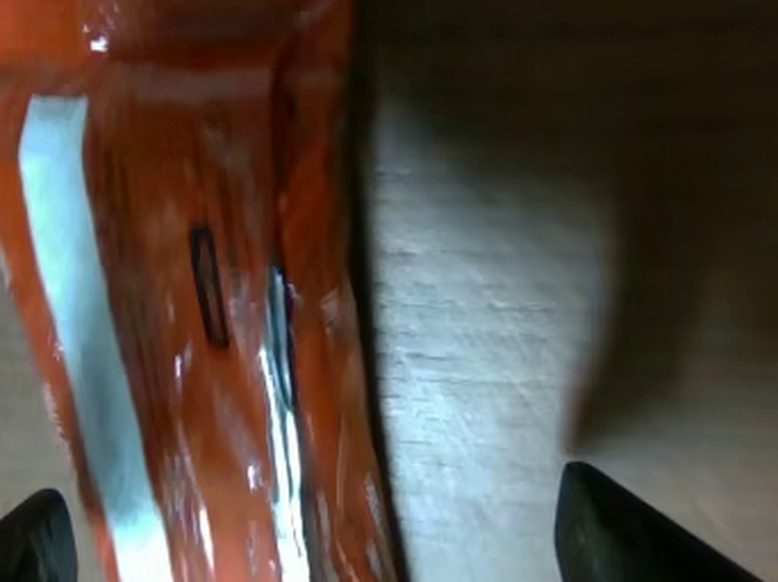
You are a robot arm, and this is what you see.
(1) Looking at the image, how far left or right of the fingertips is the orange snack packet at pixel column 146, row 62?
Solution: Around 1.6 centimeters left.
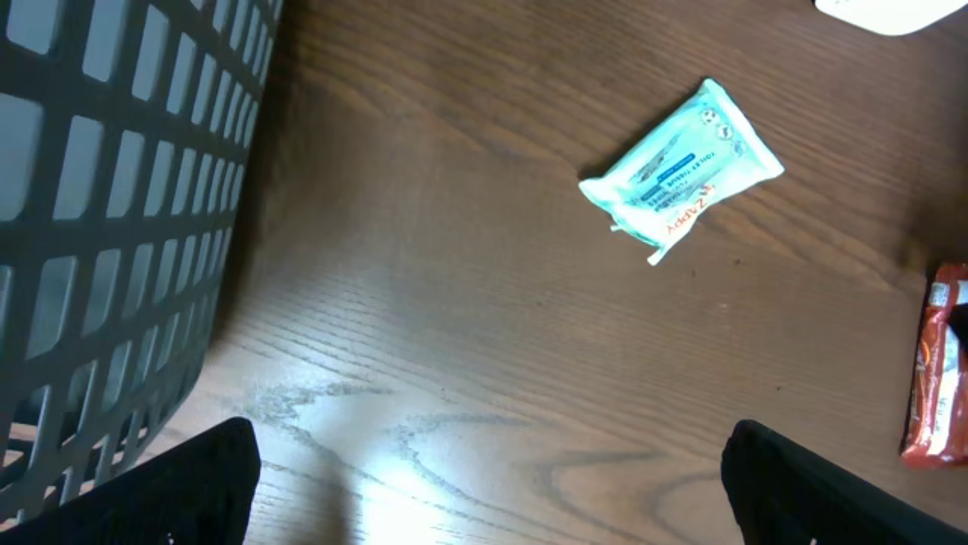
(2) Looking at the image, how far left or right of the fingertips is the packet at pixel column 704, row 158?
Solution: Around 15.2 centimeters right.
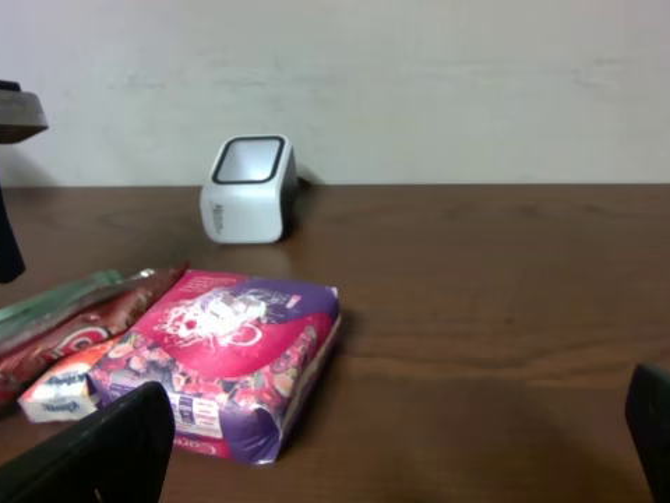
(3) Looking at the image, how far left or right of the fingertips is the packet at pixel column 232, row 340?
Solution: Around 9.6 centimeters left.
